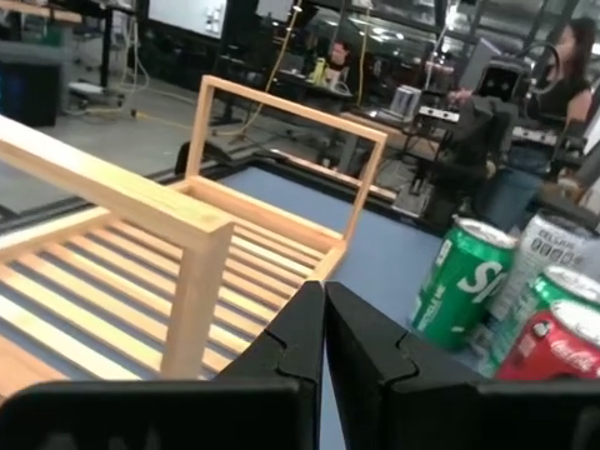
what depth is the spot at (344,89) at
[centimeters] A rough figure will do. about 383 cm
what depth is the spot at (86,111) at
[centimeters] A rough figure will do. about 359 cm
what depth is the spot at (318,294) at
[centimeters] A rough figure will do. about 9 cm
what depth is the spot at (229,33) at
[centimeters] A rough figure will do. about 402 cm
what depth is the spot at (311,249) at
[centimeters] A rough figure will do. about 53 cm
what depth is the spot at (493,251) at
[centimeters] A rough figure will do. about 38 cm
